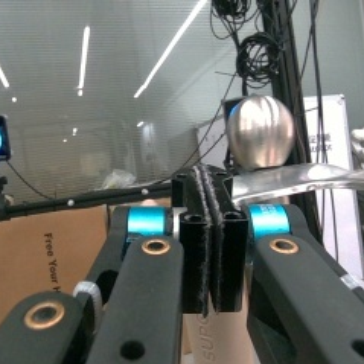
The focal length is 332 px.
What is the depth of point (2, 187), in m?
1.02
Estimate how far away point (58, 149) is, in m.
2.67
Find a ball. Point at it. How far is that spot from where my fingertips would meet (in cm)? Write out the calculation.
Where the fingertips would meet: at (191, 201), depth ~ 11.2 cm
Ball: at (259, 131), depth ~ 15.4 cm
Forward = object depth - fingertip depth = 15.4 - 11.2 = 4.2 cm
Right of the fingertips ~ 3.5 cm
Down from the fingertips ~ -3.0 cm
Straight-line distance = sqrt(forward**2 + right**2 + down**2) = sqrt(4.2**2 + 3.5**2 + (-3.0)**2) = 6.2 cm
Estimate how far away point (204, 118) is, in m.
2.99
